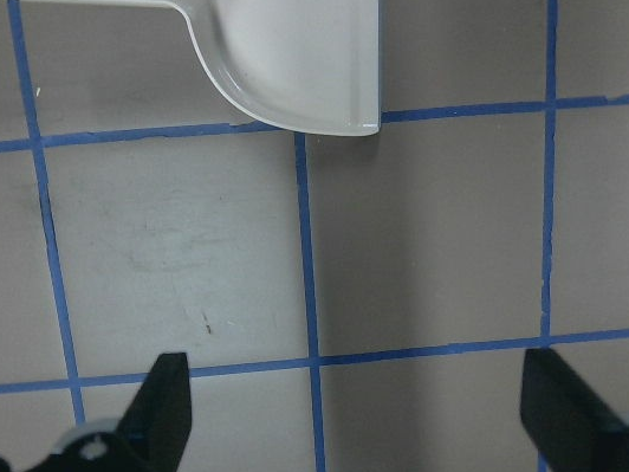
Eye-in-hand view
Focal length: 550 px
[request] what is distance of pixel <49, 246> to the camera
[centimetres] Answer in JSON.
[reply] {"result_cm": 51.6}
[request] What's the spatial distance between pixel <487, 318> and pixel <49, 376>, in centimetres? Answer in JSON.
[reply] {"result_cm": 43.7}
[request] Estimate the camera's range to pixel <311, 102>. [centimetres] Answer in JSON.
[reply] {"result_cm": 50.2}
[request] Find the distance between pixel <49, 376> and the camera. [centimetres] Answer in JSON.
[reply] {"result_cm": 53.0}
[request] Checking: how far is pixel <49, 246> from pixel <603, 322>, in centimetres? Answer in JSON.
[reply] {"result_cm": 55.4}
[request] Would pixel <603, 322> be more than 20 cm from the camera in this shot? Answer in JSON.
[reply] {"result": true}
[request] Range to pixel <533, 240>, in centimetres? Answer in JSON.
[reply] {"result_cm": 54.7}
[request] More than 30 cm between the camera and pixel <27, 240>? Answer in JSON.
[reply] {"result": true}
